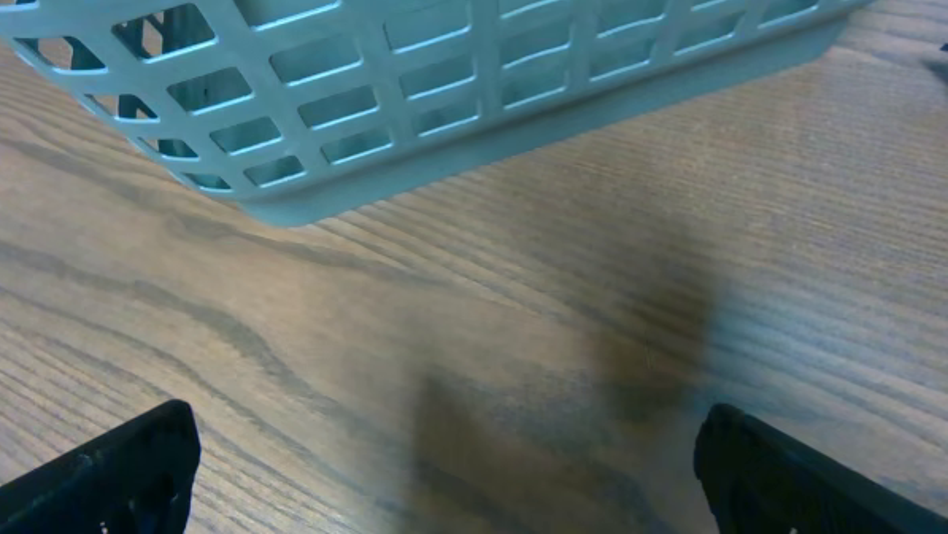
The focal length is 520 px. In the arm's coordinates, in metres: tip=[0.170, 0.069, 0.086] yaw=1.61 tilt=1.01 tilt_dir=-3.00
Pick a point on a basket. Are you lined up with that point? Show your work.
Basket: at (318, 83)
Going straight down, the gripper lands at: (482, 492)
Offset right in the picture ≈ -0.041 m
Offset up in the picture ≈ 0.108 m
Picture right, in the arm's axes = (cos(yaw), sin(yaw)) = (cos(1.61), sin(1.61)) = (-0.039, 0.999)
Picture up, in the arm's axes = (-sin(yaw), cos(yaw)) = (-0.999, -0.039)
Move = offset right × picture right + offset up × picture up = -0.041 × (-0.039, 0.999) + 0.108 × (-0.999, -0.039) = (-0.106, -0.045) m
Goal = tip + move = (0.170, 0.069) + (-0.106, -0.045) = (0.064, 0.024) m
Length of the move = √((-0.106)² + (-0.045)²) = 0.115 m
Lined up (within 0.02 m)? 0.115 ≥ 0.02, so no
